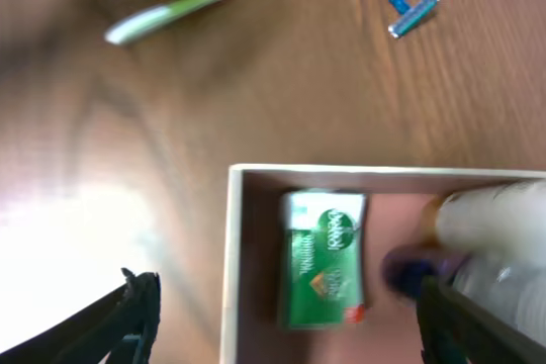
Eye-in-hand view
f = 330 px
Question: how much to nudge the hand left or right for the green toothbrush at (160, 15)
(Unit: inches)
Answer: Left: 3.9 in.

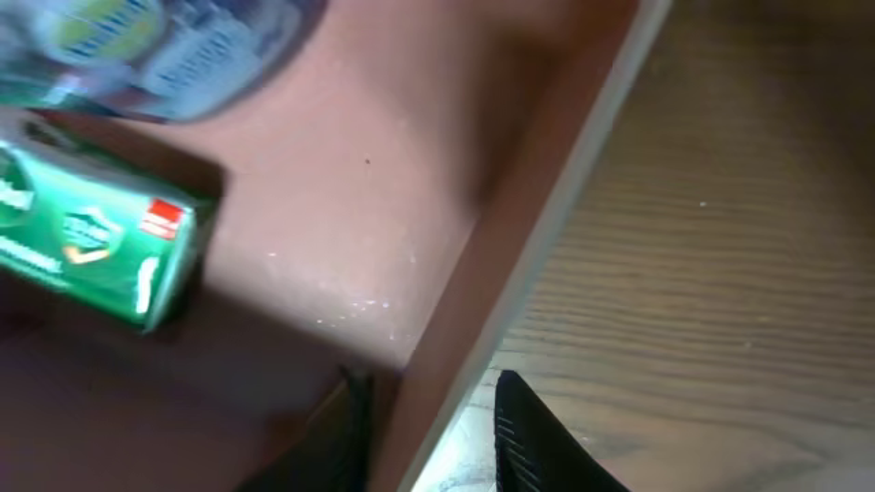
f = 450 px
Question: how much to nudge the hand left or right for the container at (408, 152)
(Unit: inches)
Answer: Left: 0.4 in.

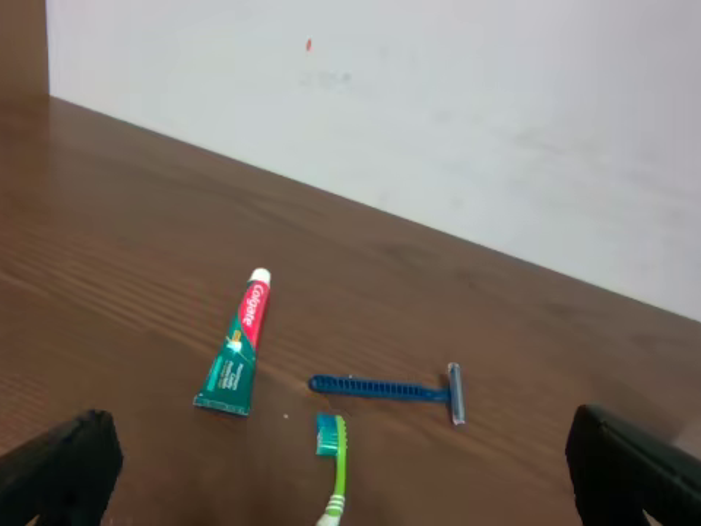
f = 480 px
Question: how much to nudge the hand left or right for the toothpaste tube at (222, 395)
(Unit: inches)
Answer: Left: 2.7 in.

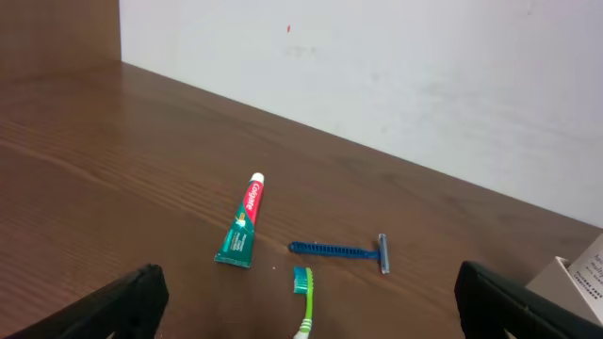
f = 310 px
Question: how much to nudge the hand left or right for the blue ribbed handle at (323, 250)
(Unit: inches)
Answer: Right: 0.9 in.

